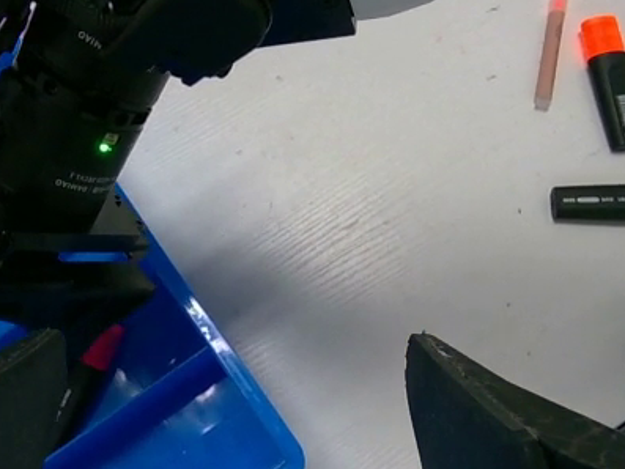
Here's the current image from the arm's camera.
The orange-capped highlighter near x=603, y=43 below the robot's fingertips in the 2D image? No.
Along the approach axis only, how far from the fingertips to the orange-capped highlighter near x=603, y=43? 13.4 inches.
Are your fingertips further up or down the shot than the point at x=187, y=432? Up.
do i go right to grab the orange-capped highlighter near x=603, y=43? Yes.
